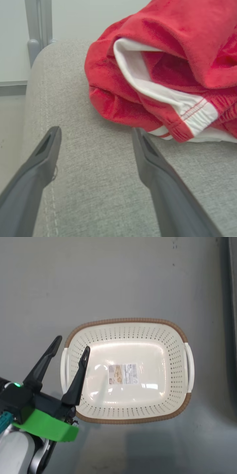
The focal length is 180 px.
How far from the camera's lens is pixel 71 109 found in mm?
205

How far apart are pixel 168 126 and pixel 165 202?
80 mm

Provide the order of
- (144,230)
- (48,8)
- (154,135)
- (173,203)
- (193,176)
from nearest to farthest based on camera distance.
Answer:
1. (173,203)
2. (144,230)
3. (193,176)
4. (154,135)
5. (48,8)

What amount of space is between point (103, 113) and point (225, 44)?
106 mm

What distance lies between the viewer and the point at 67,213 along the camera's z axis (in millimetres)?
135

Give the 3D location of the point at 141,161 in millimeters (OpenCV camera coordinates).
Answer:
(11, 21, 92)

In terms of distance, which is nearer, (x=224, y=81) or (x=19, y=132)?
(x=224, y=81)

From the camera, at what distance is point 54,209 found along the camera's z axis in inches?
5.53

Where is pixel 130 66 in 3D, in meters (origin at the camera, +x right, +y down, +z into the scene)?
(0.008, -0.039, 0.139)

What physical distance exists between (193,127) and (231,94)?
0.109 ft

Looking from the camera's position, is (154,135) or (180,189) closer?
(180,189)

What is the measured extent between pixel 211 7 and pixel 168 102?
0.224ft

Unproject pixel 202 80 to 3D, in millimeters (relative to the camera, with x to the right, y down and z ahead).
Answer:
(54, -25, 127)

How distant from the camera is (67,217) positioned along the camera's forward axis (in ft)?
0.438

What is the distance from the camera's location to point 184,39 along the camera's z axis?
0.117 m

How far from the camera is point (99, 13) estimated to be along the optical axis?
58.8 centimetres

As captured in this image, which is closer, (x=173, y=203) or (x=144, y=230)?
(x=173, y=203)

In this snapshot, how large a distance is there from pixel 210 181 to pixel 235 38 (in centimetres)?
10.9

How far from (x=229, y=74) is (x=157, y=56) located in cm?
4.9

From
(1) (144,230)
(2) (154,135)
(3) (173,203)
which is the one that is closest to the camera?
(3) (173,203)

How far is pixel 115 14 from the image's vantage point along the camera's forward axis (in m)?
0.610

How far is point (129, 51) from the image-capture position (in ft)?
0.457

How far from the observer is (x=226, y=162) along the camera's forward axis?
16.8 cm
